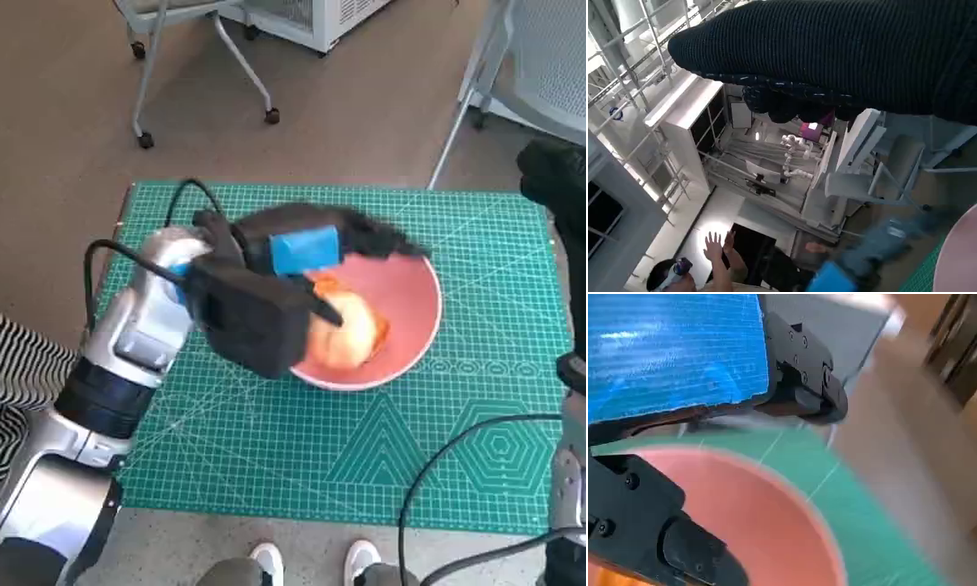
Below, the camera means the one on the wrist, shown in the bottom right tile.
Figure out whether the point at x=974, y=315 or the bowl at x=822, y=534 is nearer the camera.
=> the bowl at x=822, y=534
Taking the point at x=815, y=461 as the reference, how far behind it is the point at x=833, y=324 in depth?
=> approximately 1.3 feet
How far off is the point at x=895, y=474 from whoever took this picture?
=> approximately 5.1 feet
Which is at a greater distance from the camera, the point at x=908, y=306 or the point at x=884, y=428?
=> the point at x=908, y=306
